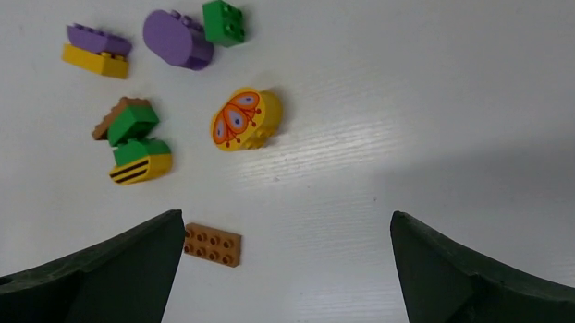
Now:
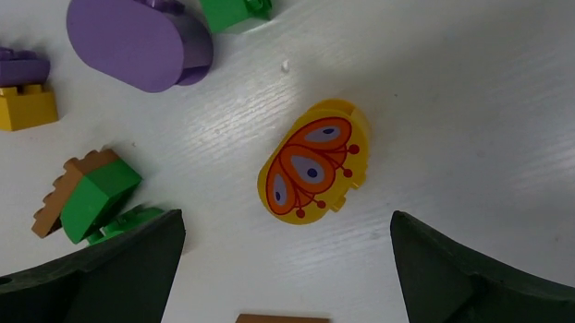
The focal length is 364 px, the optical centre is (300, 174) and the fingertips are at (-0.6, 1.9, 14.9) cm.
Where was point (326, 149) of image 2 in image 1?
[246, 109]
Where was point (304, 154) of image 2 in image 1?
[235, 110]
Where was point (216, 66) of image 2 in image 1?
[213, 63]
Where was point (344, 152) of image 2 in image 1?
[253, 112]
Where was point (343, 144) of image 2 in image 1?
[254, 107]
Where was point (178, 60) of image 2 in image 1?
[188, 51]
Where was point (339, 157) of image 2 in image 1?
[251, 114]
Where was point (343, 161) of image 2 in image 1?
[252, 117]
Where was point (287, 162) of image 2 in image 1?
[226, 113]
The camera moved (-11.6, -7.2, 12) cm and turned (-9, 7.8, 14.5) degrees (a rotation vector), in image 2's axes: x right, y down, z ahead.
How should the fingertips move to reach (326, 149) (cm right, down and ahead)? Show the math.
Match in image 1: (246, 109)
Lens distortion: small
With the camera's turn undone = (246, 109) rotated by (9, -7.8, -14.5) degrees = (168, 69)
Shift in x = 168 - 326 = -158 px
Pixels from centre = 168 - 300 = -132 px
Depth = (focal length × move right - pixels from centre × move ahead) / shift = (364 × (-11.6) - (-132) × 12) / (-158) = (-4222.4 - (-1584)) / (-158) = -2638.4 / (-158) = 16.7 cm
Right of the camera = (x - centre x) × depth / focal length = (326 - 300) × 16.7 / 364 = 1.2 cm
Down from the camera = (y - centre y) × depth / focal length = (149 - 174) × 16.7 / 364 = -1.1 cm
From the fingertips = (right, down, depth) - fingertips = (1.2, -1.1, 16.7) - (-0.6, 1.9, 14.9) = (1.8, -3.0, 1.8) cm
Between the fingers? no
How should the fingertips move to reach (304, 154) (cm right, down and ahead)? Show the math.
Match in image 1: (235, 110)
Lens distortion: small
With the camera's turn undone = (235, 110) rotated by (9, -7.8, -14.5) degrees = (156, 72)
Shift in x = 156 - 304 = -148 px
Pixels from centre = 156 - 300 = -144 px
Depth = (focal length × move right - pixels from centre × move ahead) / shift = (364 × (-11.6) - (-144) × 12) / (-148) = (-4222.4 - (-1728)) / (-148) = -2494.4 / (-148) = 16.9 cm
Right of the camera = (x - centre x) × depth / focal length = (304 - 300) × 16.9 / 364 = 0.2 cm
Down from the camera = (y - centre y) × depth / focal length = (154 - 174) × 16.9 / 364 = -0.9 cm
From the fingertips = (right, down, depth) - fingertips = (0.2, -0.9, 16.9) - (-0.6, 1.9, 14.9) = (0.8, -2.8, 2.0) cm
Between the fingers? no
